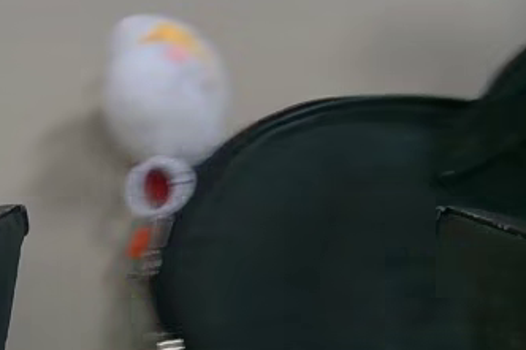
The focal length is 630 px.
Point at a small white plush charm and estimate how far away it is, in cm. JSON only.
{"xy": [167, 79], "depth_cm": 20.9}
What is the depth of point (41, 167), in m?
0.253
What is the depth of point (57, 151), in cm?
26.0
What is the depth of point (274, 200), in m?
0.215
